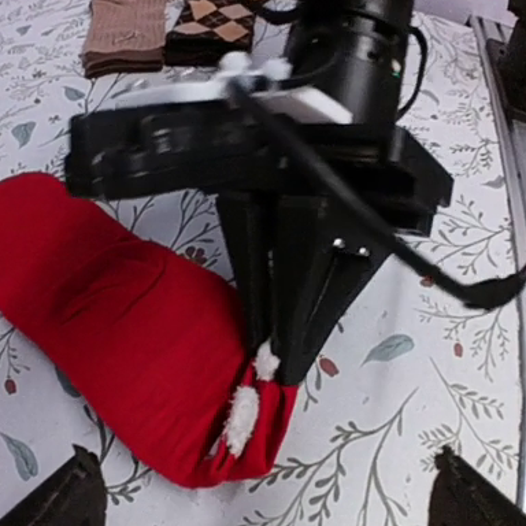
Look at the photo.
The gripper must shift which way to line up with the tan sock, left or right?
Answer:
left
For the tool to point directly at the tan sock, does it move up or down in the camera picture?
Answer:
up
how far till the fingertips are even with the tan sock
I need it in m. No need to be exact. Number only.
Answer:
0.41
